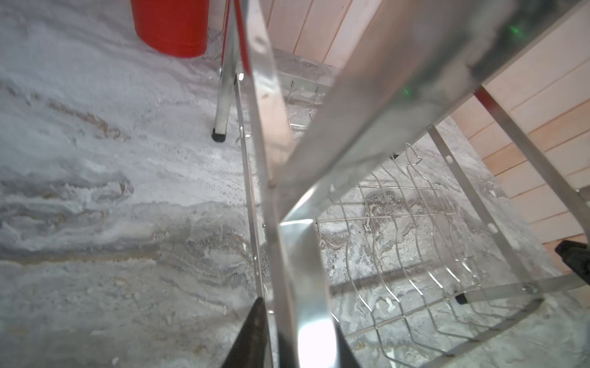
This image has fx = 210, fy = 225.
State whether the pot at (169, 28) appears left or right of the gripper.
Left.
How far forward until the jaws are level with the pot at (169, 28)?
Roughly 25.5 cm.
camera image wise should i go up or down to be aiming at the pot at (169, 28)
Up.
